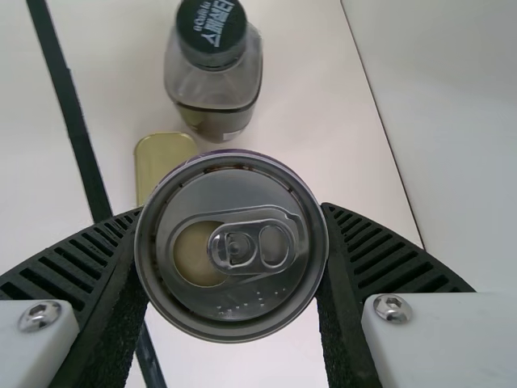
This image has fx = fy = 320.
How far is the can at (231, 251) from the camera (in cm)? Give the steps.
Physical span ≈ 5.4 cm
Edges: (231, 149), (231, 342)
Apparent span = 342 − 149 = 193 px
Distance = focal length × physical span ÷ apparent span = 320 × 5.4 ÷ 193 = 9.0 cm
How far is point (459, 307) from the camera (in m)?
0.06
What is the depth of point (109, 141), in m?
0.32
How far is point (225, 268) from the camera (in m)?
0.09
